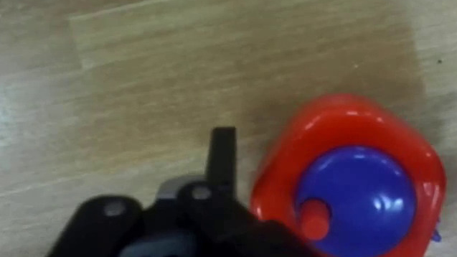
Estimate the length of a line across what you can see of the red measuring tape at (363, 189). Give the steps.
Actual size ≈ 5.5 cm
Edges: (279, 136), (433, 234)
Size in pixels = √((433 - 279)² + (234 - 136)²) = 183 px
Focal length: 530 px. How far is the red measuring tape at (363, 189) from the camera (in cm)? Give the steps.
Depth = focal length × actual size / size in pixels = 530 × 5.5 / 183 = 15.9 cm
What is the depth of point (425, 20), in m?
0.18
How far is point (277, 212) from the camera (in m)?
0.16
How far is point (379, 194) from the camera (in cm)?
15.1
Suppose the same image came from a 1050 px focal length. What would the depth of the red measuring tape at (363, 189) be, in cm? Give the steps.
Depth = focal length × actual size / size in pixels = 1050 × 5.5 / 183 = 31.6 cm
